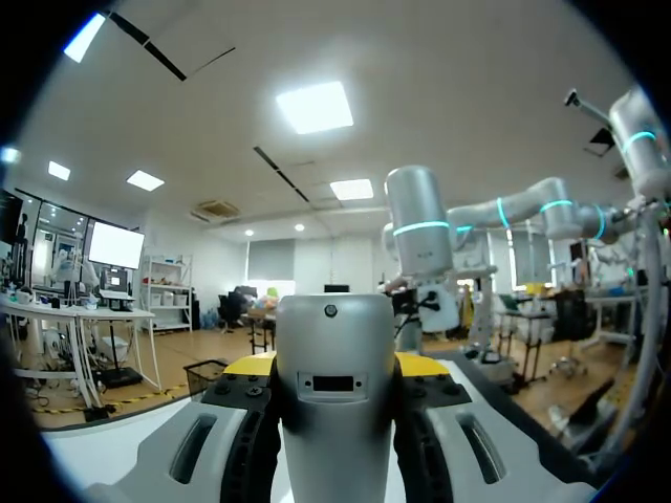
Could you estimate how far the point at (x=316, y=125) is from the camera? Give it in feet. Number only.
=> 6.3
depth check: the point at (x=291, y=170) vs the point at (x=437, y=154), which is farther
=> point at (x=291, y=170)
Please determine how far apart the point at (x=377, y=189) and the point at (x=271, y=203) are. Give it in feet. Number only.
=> 6.5
